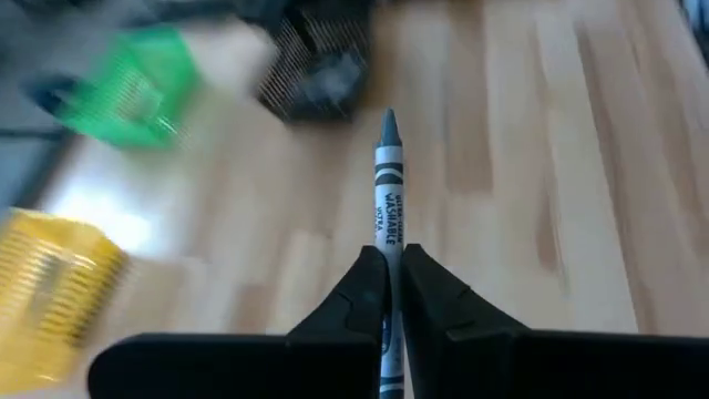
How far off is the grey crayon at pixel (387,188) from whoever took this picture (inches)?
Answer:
approximately 4.2 inches
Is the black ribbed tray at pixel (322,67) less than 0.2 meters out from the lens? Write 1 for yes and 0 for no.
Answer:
0
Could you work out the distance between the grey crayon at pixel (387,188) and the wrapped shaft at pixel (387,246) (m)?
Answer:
approximately 0.017 meters
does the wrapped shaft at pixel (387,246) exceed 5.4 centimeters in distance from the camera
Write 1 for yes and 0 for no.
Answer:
1
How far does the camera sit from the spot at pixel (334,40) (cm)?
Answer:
approximately 44.4 centimeters
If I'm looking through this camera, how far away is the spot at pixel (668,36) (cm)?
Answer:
approximately 34.4 centimeters
